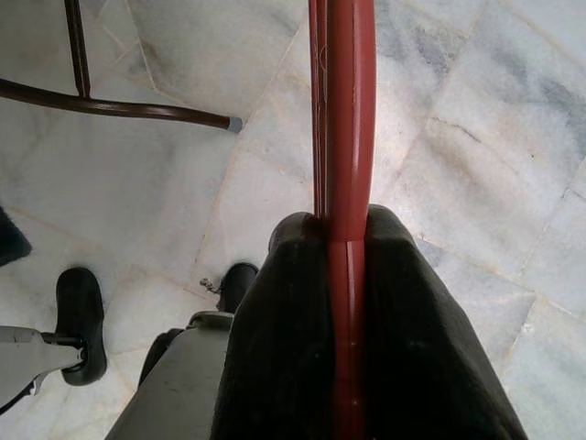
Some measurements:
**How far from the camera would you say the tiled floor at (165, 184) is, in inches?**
Somewhere near 24.2 inches.

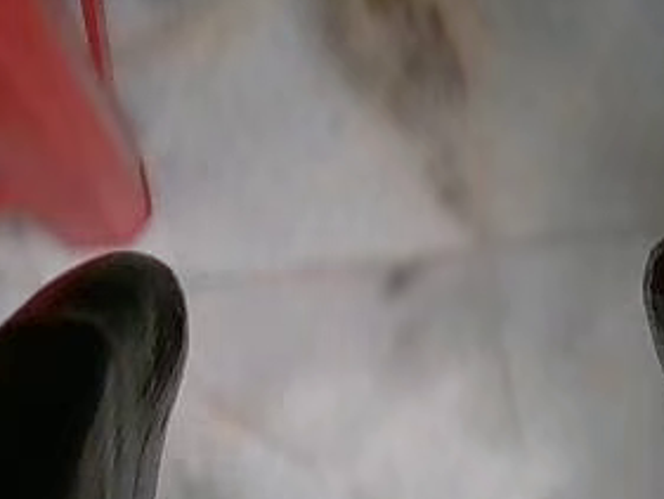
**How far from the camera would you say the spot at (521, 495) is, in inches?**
Somewhere near 25.5 inches.

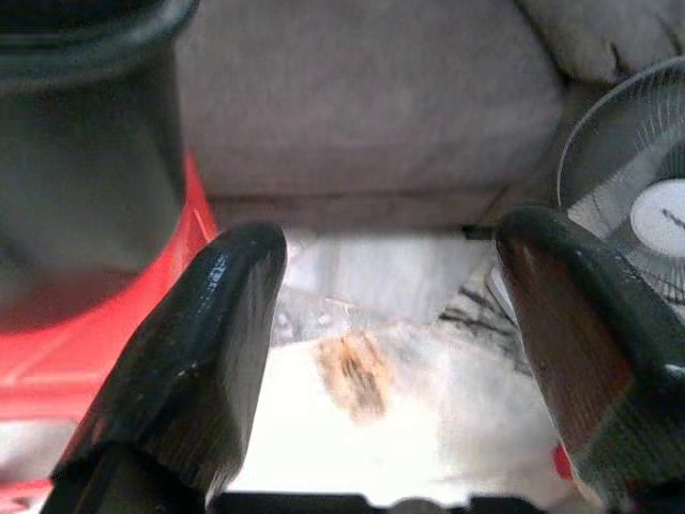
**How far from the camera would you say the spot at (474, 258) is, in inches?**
Somewhere near 37.4 inches.

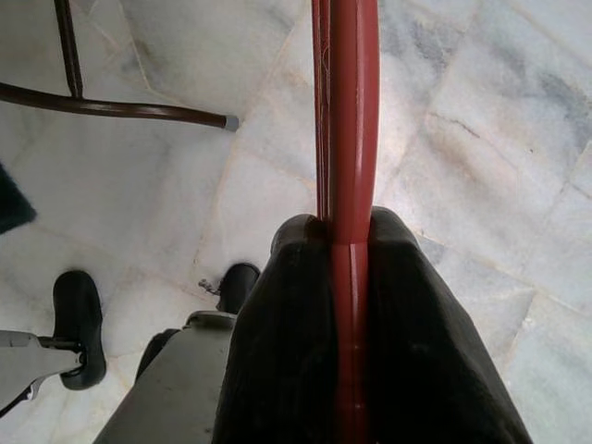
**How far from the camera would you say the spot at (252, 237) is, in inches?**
Somewhere near 24.2 inches.

